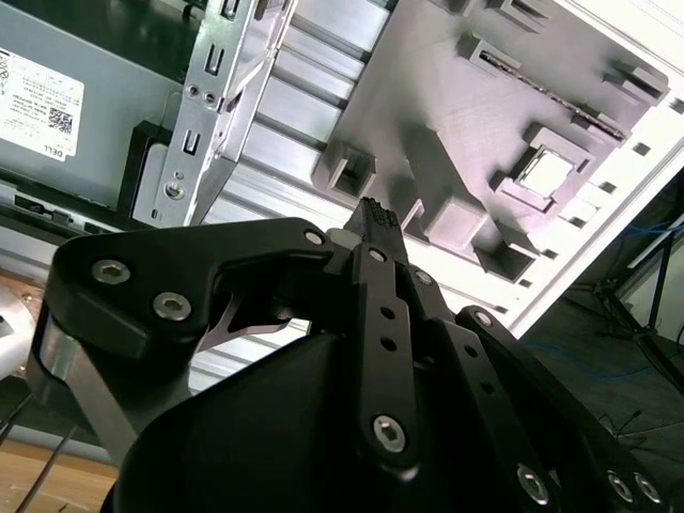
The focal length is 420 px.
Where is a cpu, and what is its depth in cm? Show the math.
Location: (548, 171)
Opposite edges: (531, 190), (558, 156)
Size in the image = sqrt((558 - 531)^2 + (190 - 156)^2) = 43 px
Physical size ≈ 3.4 cm
Distance from the camera = focal length * physical size / size in the image = 420 * 3.4 / 43 = 33.2 cm
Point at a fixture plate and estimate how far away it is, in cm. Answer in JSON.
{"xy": [449, 63], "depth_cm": 32.2}
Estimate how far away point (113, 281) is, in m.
0.07
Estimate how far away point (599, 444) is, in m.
0.09
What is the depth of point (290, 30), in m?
0.32
